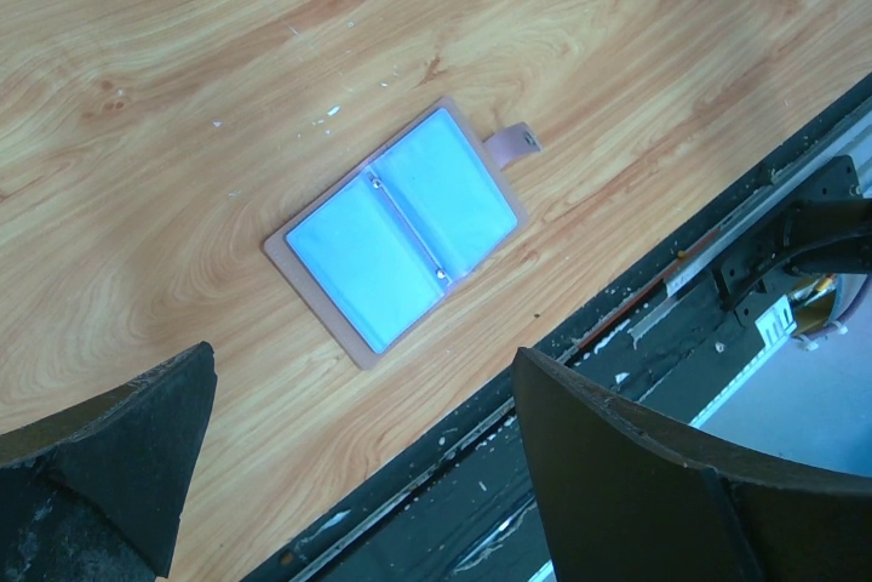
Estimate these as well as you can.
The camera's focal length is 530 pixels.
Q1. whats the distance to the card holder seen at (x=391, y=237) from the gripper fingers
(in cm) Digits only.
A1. 18.8

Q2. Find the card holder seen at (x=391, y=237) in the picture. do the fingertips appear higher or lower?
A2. lower

